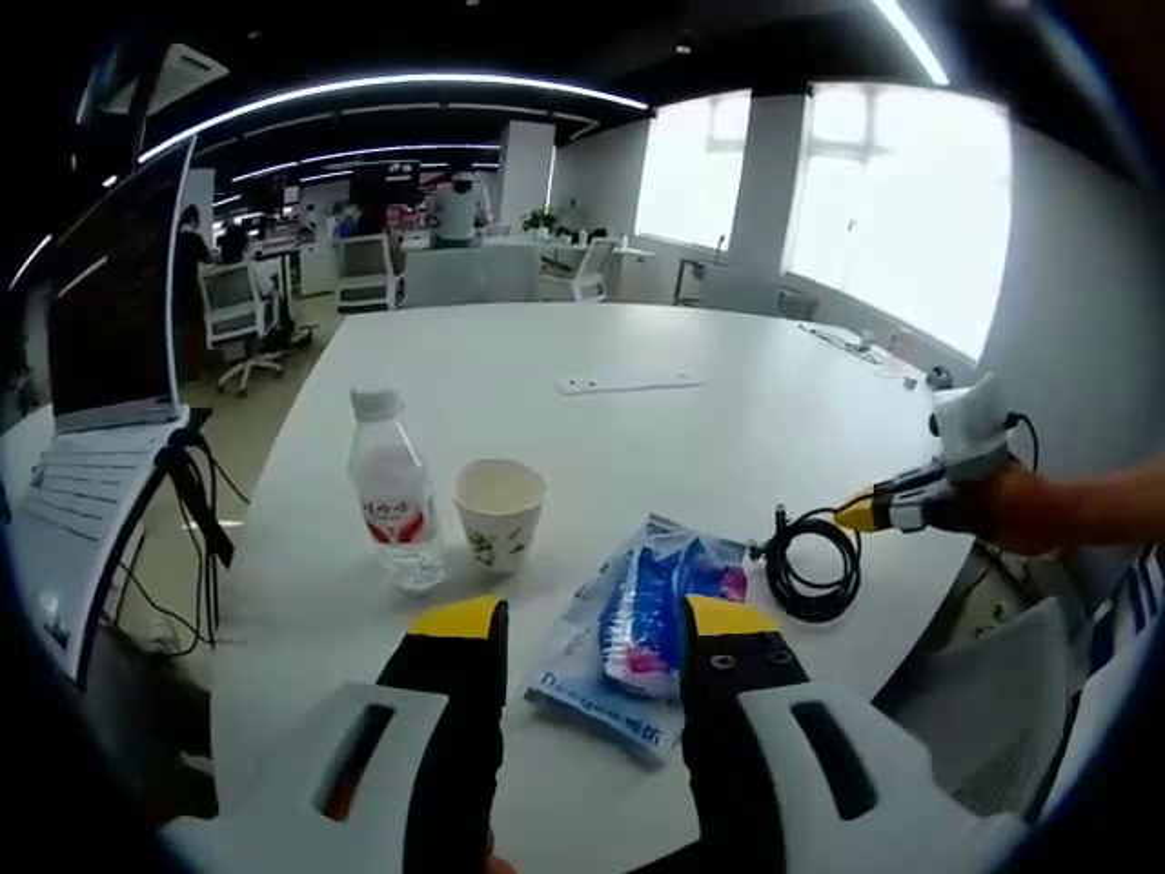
Operator: will need to grip the paper cup located at (499, 514), how wide is it
Robot: 5.9 centimeters
Operator: Give me the longest visible dimension of the paper cup located at (499, 514).
Robot: 9.3 centimeters
Operator: How far is the paper cup located at (499, 514) from me, looking through this camera?
Robot: 25.8 centimeters
Operator: Can you see whether the blue tissue pack located at (641, 629) or the flat white strip located at (628, 385) is farther from the camera?
Robot: the flat white strip
